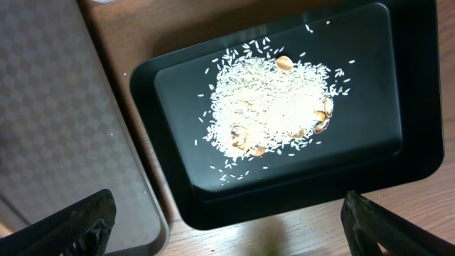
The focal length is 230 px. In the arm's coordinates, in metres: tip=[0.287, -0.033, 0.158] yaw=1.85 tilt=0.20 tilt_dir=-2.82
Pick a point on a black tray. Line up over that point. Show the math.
Black tray: pixel (379, 152)
Going straight down, the gripper lands at: (227, 124)
Gap right in the picture: about 0.174 m
Gap up in the picture: about -0.031 m
Picture right, in the arm's axes = (cos(yaw), sin(yaw)) = (cos(1.85), sin(1.85)) = (-0.276, 0.961)
Picture up, in the arm's axes = (-sin(yaw), cos(yaw)) = (-0.961, -0.276)
Move = gap right * picture right + gap up * picture up = 0.174 * (-0.276, 0.961) + (-0.031) * (-0.961, -0.276) = (-0.018, 0.176) m
New position = tip + move = (0.287, -0.033) + (-0.018, 0.176) = (0.269, 0.143) m
Length of the move = sqrt((-0.018)^2 + 0.176^2) = 0.177 m
Lined up already (within 0.02 m)? 0.177 >= 0.02, so no
